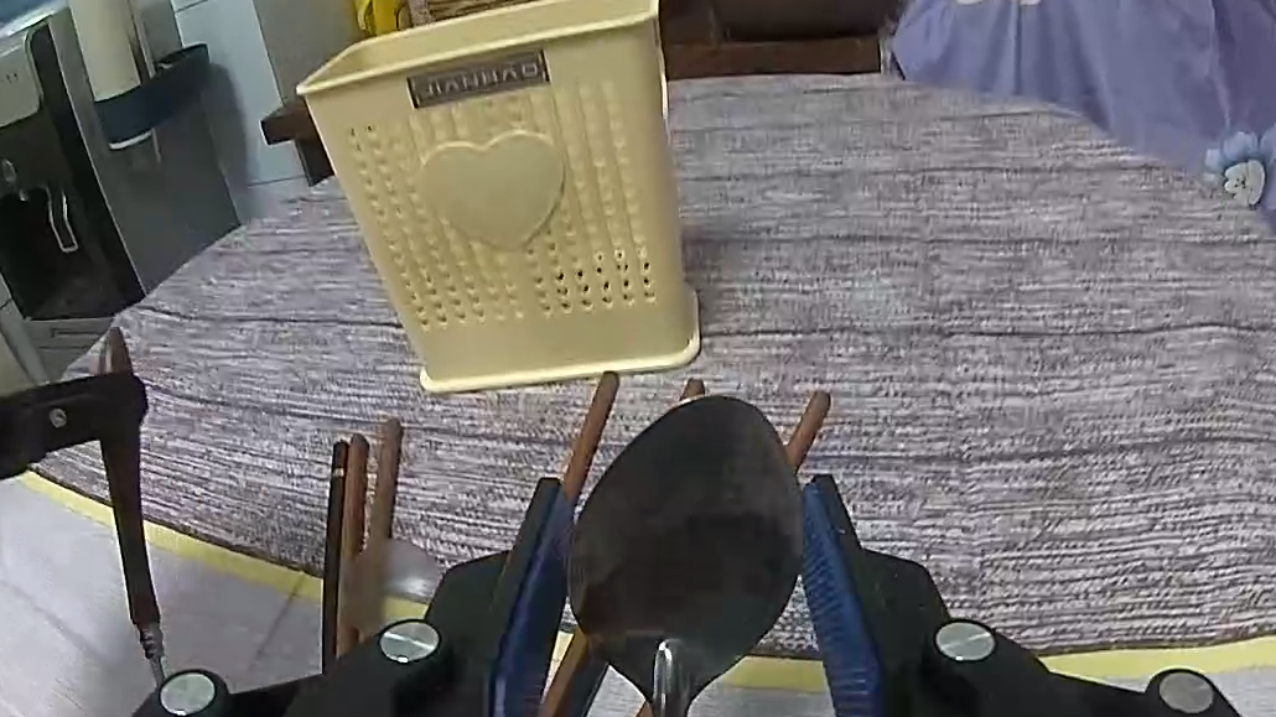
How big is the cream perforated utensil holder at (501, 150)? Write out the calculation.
Actual span ~ 17.0 cm
Edges: (476, 13), (520, 383)
Apparent span = sqrt((520 - 476)**2 + (383 - 13)**2) = 373 px
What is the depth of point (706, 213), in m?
0.459
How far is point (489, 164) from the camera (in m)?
0.282
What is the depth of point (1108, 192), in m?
0.410
